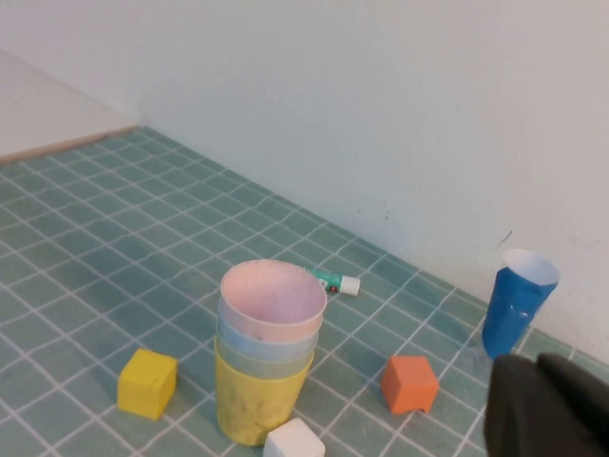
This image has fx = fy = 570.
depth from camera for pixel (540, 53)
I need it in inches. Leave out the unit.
22.4
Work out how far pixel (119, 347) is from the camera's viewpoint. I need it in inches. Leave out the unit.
21.1
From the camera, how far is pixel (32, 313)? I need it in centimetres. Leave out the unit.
55.7
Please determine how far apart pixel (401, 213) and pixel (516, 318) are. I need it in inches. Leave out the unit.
9.0
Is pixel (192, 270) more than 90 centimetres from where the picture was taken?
No.
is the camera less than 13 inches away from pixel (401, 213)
No.
